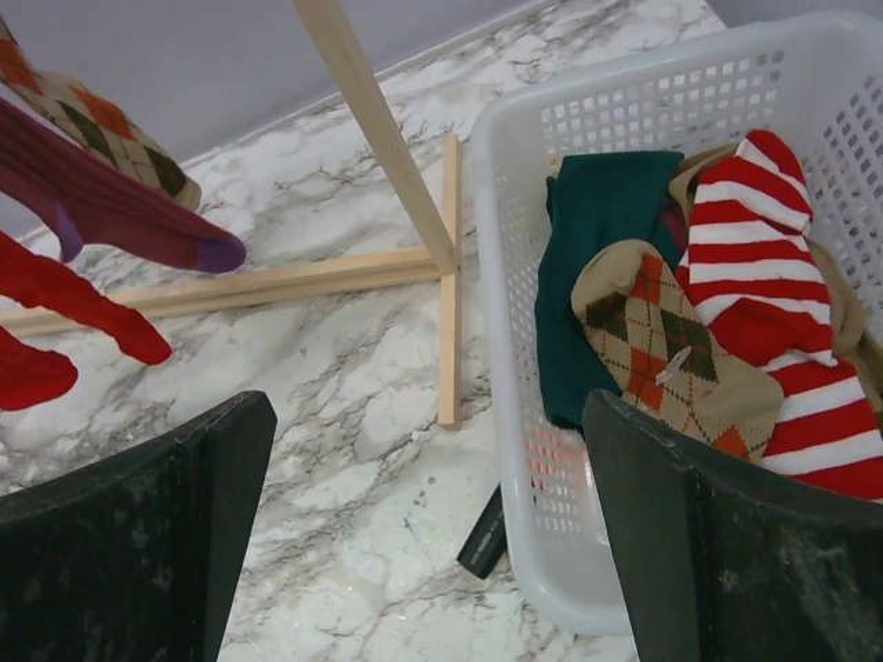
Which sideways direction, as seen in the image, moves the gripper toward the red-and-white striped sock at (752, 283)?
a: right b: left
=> a
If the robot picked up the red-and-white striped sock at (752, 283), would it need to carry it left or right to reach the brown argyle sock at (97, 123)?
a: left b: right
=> a
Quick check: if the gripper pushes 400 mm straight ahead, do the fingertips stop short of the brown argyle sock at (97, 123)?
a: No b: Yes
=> a
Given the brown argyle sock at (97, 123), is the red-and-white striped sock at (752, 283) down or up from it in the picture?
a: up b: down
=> b
